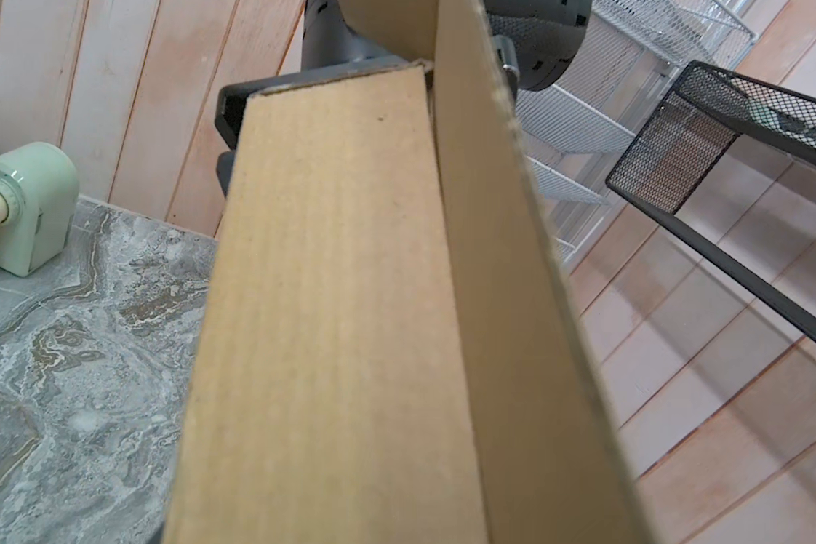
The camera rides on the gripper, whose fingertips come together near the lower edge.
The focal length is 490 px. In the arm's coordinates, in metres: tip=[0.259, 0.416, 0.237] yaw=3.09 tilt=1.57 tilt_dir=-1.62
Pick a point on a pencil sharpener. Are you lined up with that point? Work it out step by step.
Pencil sharpener: pixel (24, 212)
Where the gripper would land if it went straight down: below the image
Error right in the image ~ -0.197 m
Error up in the image ~ 0.281 m
Image right, in the arm's axes = (cos(yaw), sin(yaw)) = (cos(3.09), sin(3.09)) = (-0.999, 0.052)
Image up, in the arm's axes = (-sin(yaw), cos(yaw)) = (-0.052, -0.999)
Move = error right * image right + error up * image up = -0.197 * (-0.999, 0.052) + 0.281 * (-0.052, -0.999) = (0.182, -0.291) m
Goal = tip + move = (0.259, 0.416) + (0.182, -0.291) = (0.441, 0.125) m
Length of the move = sqrt(0.182**2 + (-0.291)**2) = 0.343 m
Lined up (within 0.02 m)? 0.343 >= 0.02, so no
